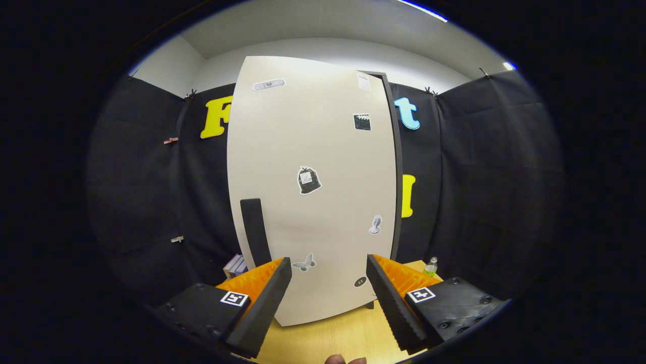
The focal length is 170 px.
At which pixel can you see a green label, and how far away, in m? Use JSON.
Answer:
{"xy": [430, 270], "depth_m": 0.504}

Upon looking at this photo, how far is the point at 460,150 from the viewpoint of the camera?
2.540 ft

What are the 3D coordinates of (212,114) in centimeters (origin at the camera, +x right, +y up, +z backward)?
(-66.2, 49.4, -69.2)

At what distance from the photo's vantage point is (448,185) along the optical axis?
89.6 cm

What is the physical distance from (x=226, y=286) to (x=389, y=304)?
0.110m

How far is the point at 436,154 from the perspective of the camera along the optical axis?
926 millimetres

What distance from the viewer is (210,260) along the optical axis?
0.742m

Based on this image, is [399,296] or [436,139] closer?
[399,296]

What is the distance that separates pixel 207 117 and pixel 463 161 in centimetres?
157.6

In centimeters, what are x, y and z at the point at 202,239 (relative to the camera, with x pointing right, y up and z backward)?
(-72.5, -34.1, -71.7)

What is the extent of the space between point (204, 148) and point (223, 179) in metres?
0.244

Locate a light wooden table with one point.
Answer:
(333,336)

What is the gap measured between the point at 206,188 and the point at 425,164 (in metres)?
1.313

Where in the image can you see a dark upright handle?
(255, 231)

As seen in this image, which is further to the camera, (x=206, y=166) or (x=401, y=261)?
(x=401, y=261)

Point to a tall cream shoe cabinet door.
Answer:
(313, 192)

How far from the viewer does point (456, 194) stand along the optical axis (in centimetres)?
82.5

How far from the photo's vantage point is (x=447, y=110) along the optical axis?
817 millimetres

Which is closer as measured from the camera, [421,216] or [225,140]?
[225,140]

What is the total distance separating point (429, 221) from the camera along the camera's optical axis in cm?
96.5

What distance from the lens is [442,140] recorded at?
36.12 inches
